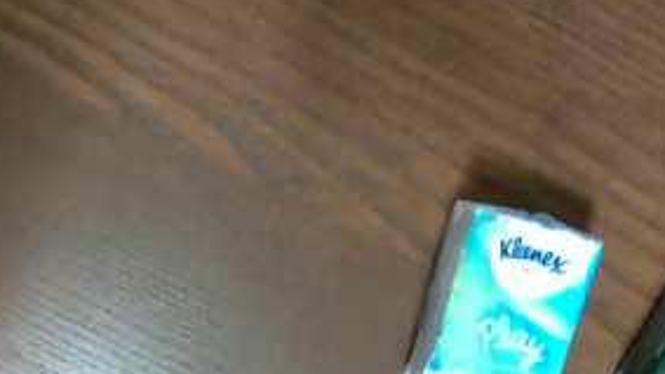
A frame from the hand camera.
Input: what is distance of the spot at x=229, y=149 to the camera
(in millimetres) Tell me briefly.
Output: Somewhere near 305 millimeters.
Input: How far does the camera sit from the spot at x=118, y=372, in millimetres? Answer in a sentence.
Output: I'd say 300 millimeters.
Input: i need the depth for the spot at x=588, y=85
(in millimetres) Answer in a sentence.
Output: It's 316 millimeters away.
